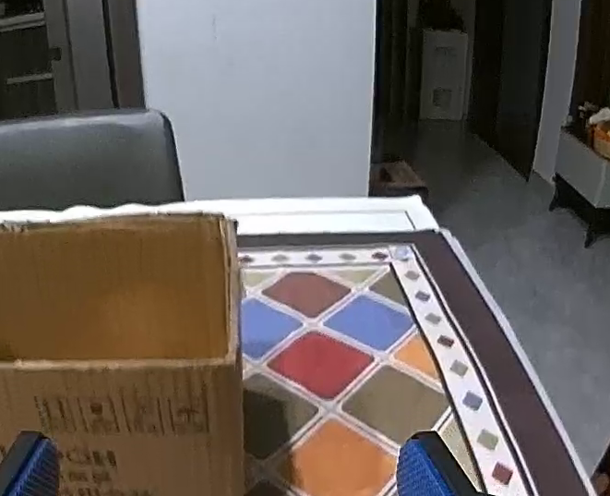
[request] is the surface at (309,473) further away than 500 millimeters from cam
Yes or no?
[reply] no
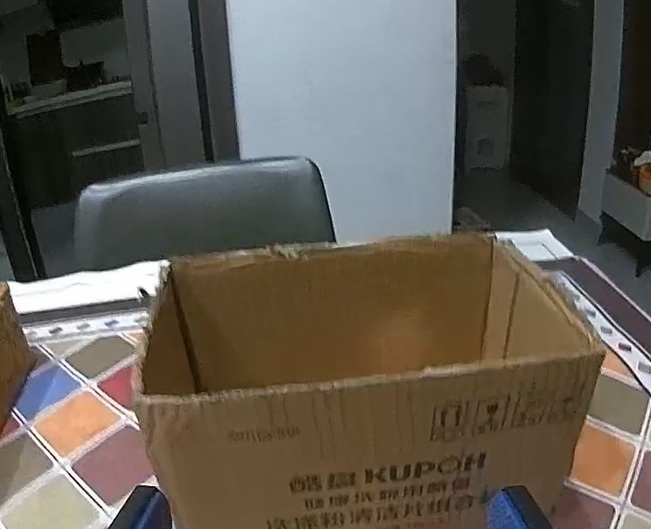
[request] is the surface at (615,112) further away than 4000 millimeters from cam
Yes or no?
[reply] no
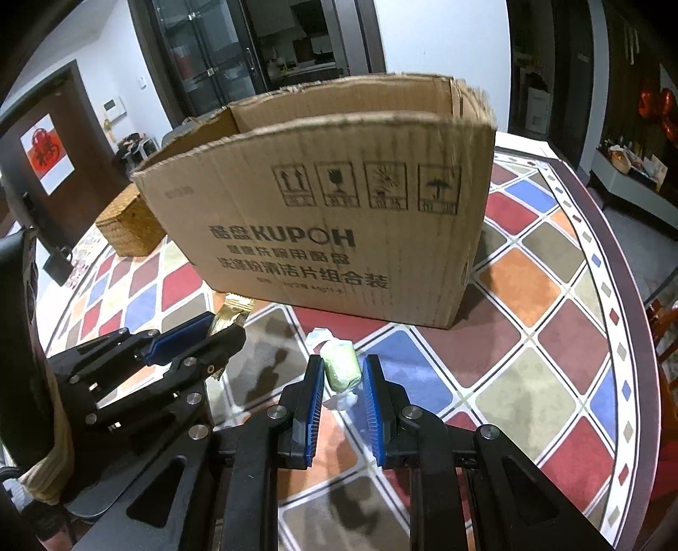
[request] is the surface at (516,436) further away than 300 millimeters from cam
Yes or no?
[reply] no
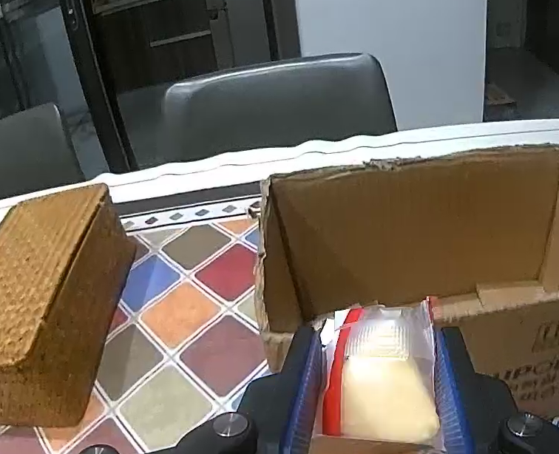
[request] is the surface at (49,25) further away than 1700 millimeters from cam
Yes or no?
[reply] yes
